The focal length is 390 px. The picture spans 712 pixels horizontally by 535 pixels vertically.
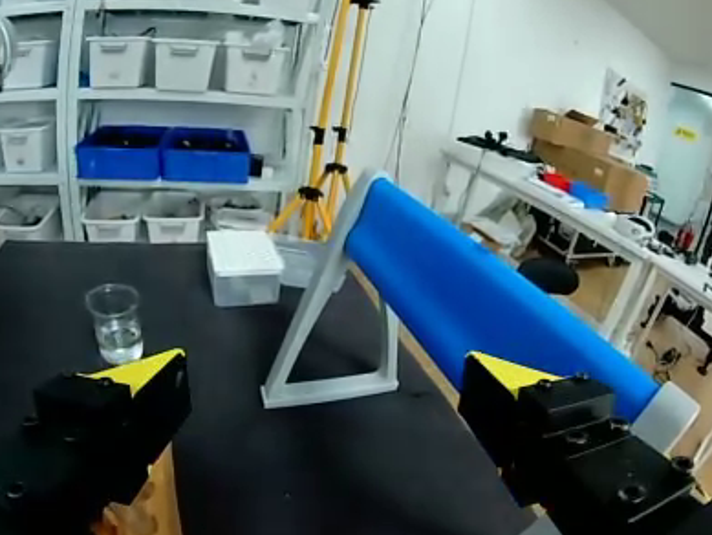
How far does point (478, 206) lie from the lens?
10.119ft

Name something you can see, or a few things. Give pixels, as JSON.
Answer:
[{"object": "beaker", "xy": [114, 321]}]

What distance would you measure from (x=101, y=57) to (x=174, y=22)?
22.64 inches

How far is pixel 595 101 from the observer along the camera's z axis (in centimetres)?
317.0

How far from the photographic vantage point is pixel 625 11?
2.685 meters

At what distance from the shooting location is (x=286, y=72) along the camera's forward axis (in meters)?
1.942

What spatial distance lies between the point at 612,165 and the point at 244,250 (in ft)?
9.451

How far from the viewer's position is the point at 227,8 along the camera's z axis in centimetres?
132.8

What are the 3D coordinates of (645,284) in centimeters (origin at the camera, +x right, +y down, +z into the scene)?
(125.5, 11.8, 133.1)

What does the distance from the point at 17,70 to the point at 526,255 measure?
3635mm

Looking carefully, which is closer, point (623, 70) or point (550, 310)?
point (550, 310)

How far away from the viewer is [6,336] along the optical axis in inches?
14.07

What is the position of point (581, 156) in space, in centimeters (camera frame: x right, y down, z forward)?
(182.5, -82.4, 262.7)

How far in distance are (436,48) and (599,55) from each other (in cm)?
211.1

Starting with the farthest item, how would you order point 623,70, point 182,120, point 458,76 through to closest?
point 623,70
point 458,76
point 182,120

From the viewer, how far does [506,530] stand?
0.981 feet

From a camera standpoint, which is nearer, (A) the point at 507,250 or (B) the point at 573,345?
(B) the point at 573,345

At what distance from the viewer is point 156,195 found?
1.912 meters
